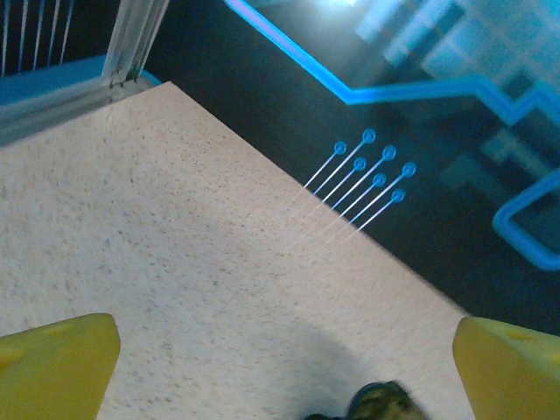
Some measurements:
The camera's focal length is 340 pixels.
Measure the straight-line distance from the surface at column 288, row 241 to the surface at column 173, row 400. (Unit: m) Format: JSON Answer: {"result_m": 0.227}
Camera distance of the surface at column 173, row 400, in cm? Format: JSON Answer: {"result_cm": 24.8}
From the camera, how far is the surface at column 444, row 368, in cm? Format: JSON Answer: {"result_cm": 44.7}
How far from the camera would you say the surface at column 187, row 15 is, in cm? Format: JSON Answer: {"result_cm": 45.3}
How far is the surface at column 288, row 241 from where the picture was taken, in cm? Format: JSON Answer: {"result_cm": 43.1}
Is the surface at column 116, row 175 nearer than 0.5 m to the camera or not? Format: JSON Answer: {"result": true}
